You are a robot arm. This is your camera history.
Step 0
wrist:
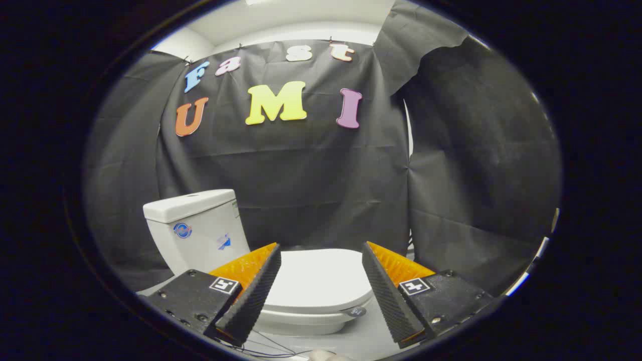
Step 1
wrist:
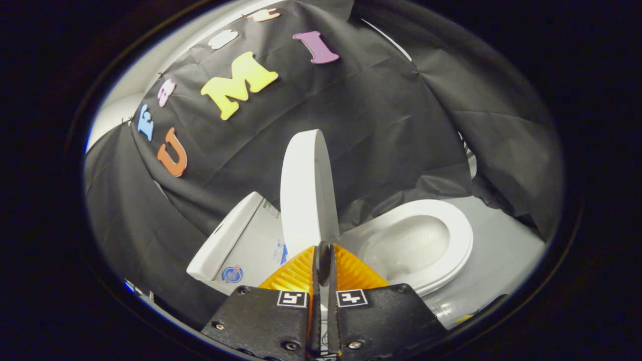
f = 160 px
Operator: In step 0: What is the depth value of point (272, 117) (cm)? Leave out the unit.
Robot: 89.5
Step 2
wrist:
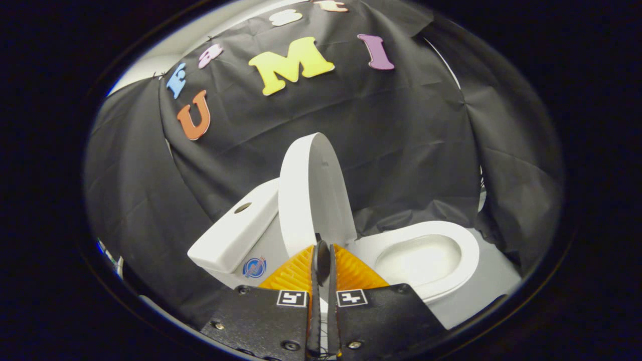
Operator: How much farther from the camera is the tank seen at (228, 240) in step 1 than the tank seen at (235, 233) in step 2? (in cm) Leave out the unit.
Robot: 7.5
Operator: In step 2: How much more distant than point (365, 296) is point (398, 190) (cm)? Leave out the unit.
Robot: 92.9
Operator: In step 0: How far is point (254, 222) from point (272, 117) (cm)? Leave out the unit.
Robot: 82.9
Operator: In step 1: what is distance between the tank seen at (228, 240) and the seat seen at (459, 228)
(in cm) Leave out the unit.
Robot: 54.9
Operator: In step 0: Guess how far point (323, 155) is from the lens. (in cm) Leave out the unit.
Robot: 100.0
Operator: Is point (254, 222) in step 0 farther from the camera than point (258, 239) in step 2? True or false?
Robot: true
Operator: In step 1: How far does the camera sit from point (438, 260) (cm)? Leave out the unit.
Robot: 25.4
